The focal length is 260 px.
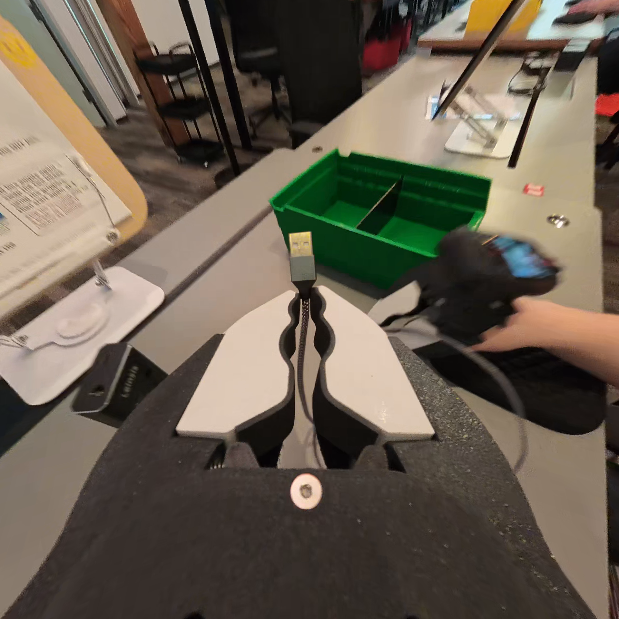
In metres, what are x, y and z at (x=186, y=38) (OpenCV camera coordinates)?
(-1.899, -4.168, 4.000)

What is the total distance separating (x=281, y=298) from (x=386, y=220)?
1.461 feet

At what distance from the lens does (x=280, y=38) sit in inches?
40.93

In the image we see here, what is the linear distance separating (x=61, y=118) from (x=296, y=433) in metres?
0.44

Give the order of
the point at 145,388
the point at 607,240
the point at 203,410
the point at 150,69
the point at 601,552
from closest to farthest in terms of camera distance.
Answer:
1. the point at 203,410
2. the point at 145,388
3. the point at 601,552
4. the point at 607,240
5. the point at 150,69

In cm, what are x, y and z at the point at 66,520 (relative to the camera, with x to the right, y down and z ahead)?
(-25.1, 21.8, 26.9)

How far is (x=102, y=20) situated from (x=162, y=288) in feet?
15.74

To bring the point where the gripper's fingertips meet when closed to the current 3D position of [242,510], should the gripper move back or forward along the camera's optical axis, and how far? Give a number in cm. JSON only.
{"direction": "back", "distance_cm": 9.7}

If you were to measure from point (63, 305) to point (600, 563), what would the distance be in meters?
0.74

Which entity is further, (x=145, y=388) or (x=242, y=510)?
(x=145, y=388)

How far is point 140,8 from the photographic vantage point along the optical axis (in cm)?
340.6

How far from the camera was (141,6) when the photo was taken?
3.40 metres

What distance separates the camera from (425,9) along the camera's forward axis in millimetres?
4739

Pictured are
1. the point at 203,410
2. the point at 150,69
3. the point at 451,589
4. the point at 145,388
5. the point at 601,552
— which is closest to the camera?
the point at 451,589

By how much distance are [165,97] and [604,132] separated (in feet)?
11.71

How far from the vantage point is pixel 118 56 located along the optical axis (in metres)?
3.31

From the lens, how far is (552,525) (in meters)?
0.24

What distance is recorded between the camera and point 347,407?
0.07 meters

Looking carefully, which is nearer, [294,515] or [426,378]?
[294,515]

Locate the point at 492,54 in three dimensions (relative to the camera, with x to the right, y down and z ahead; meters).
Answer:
(0.880, -1.225, 1.250)

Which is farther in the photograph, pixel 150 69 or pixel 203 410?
pixel 150 69

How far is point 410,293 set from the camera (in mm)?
267

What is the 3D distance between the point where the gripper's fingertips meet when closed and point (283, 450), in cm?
22.5

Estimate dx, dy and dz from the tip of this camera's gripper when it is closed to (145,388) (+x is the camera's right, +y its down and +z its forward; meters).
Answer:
(-0.128, 0.070, 0.060)

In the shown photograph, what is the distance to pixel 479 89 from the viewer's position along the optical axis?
1.00 metres

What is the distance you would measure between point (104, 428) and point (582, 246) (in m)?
0.77

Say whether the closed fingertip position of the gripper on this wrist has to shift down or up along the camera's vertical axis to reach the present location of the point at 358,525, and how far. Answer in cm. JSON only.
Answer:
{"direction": "down", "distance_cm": 4.6}
